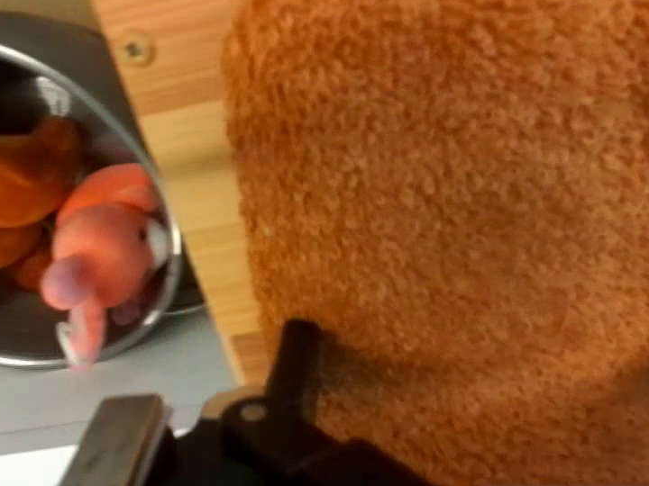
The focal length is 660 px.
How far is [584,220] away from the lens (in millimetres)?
137

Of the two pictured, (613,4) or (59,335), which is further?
(59,335)

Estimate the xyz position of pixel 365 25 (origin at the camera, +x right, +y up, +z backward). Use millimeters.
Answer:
(8, 41, -127)

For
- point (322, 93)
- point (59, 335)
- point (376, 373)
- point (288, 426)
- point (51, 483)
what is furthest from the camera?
point (59, 335)

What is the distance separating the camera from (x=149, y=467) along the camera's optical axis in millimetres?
100

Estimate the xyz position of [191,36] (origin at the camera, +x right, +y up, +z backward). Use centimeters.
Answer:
(-2.9, 4.6, -15.2)

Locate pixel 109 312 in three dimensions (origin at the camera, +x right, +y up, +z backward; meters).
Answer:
(-0.076, -0.025, -0.243)

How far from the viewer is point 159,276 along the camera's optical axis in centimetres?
24.4

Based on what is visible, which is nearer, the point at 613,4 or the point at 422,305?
the point at 613,4

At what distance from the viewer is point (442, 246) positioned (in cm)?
14.5

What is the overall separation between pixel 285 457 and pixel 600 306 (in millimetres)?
84

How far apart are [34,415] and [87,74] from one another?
110 mm

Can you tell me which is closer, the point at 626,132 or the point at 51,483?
the point at 626,132

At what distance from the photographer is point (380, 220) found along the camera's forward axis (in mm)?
144

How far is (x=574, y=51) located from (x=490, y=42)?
0.62 inches

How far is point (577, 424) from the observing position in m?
0.161

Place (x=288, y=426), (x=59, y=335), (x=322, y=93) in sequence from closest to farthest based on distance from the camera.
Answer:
(x=288, y=426) < (x=322, y=93) < (x=59, y=335)

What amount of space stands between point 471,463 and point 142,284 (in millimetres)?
132

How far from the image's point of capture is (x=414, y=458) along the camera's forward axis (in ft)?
0.567

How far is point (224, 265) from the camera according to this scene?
0.171 meters

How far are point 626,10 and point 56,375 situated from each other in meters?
0.213

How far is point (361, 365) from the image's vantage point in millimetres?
162

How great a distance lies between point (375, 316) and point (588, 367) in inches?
2.09
